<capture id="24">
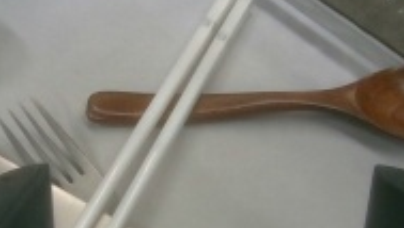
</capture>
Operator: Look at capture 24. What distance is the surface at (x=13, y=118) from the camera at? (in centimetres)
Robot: 21.1 cm
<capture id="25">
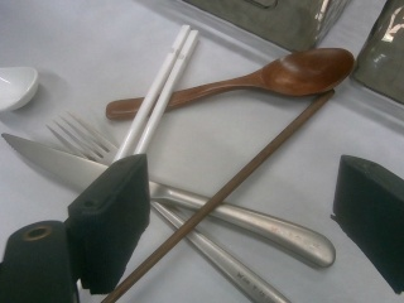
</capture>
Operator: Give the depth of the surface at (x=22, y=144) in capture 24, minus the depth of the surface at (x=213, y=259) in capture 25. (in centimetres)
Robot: 4.2 cm
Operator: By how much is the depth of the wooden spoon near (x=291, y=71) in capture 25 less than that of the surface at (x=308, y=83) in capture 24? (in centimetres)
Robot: 3.2 cm
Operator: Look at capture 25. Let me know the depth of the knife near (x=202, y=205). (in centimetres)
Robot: 17.2 cm
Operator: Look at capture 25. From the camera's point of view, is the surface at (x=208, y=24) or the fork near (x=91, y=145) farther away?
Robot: the surface at (x=208, y=24)
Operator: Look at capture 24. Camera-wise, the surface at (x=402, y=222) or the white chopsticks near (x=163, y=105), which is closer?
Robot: the surface at (x=402, y=222)
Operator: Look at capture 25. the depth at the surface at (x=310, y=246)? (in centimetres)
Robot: 15.5 cm
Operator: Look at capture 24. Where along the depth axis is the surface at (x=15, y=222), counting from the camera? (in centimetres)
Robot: 7.5 cm
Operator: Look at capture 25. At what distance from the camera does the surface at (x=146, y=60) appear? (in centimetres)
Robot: 23.2 cm
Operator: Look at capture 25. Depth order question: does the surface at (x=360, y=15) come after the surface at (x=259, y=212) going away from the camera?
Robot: yes
